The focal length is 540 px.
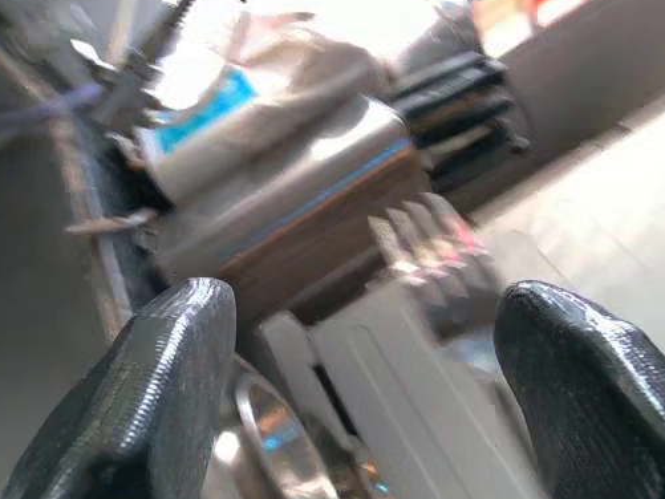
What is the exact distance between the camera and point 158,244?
1.444 ft

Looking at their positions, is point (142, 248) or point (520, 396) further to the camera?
point (142, 248)

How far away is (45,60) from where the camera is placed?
43.7cm

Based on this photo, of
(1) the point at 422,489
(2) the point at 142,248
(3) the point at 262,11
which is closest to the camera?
(2) the point at 142,248

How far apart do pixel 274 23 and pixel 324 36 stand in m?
0.052

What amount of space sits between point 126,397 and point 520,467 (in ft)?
2.120

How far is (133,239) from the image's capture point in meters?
0.422

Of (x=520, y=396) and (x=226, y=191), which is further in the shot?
(x=226, y=191)

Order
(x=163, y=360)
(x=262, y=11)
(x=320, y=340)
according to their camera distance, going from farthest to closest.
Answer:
1. (x=320, y=340)
2. (x=262, y=11)
3. (x=163, y=360)

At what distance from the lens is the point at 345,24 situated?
502mm

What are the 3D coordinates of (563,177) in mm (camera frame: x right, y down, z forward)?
(349, -109, 809)

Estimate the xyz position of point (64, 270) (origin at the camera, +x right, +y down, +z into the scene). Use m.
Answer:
(-0.187, 0.014, 0.370)

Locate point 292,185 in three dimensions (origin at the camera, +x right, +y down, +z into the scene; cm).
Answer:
(-3.2, -5.2, 43.3)

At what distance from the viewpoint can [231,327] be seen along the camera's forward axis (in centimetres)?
10.3

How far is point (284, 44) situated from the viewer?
49.0cm

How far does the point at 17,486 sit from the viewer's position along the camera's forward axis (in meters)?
0.057

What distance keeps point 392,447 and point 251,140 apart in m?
0.413

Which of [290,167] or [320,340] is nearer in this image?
[290,167]

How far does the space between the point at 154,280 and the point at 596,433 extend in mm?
384

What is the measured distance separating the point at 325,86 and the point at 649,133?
23.28 inches

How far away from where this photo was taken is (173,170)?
0.488 meters

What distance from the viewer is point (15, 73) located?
1.368 feet

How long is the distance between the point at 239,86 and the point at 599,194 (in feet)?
1.841
